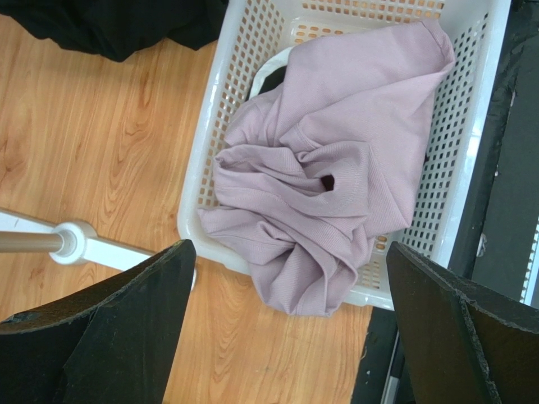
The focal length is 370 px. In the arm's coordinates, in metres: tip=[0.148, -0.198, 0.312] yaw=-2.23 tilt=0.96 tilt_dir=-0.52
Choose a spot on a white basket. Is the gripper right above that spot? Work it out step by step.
White basket: pixel (268, 24)
Spot straight below the gripper: (330, 241)
Offset right in the image ≈ -0.082 m
Offset up in the image ≈ 0.256 m
Image right, in the arm's axes = (cos(yaw), sin(yaw)) = (cos(-2.23), sin(-2.23)) = (-0.612, -0.790)
Image up, in the arm's axes = (-sin(yaw), cos(yaw)) = (0.790, -0.612)
Move = offset right × image right + offset up × image up = -0.082 × (-0.612, -0.790) + 0.256 × (0.790, -0.612) = (0.252, -0.092) m
New position = tip + move = (0.148, -0.198) + (0.252, -0.092) = (0.400, -0.290) m
Distance to move = √(0.252² + (-0.092)²) = 0.268 m
Lined up (within 0.02 m)? 0.268 ≥ 0.02, so no
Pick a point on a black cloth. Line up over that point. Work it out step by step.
Black cloth: pixel (109, 28)
Spot straight below the gripper: (330, 241)
Offset right in the image ≈ -0.253 m
Offset up in the image ≈ 0.235 m
Image right, in the arm's axes = (cos(yaw), sin(yaw)) = (cos(-2.23), sin(-2.23)) = (-0.612, -0.790)
Image up, in the arm's axes = (-sin(yaw), cos(yaw)) = (0.790, -0.612)
Move = offset right × image right + offset up × image up = -0.253 × (-0.612, -0.790) + 0.235 × (0.790, -0.612) = (0.340, 0.056) m
New position = tip + move = (0.148, -0.198) + (0.340, 0.056) = (0.488, -0.142) m
Distance to move = √(0.340² + 0.056²) = 0.345 m
Lined up to begin with (within 0.02 m)? 0.345 ≥ 0.02, so no
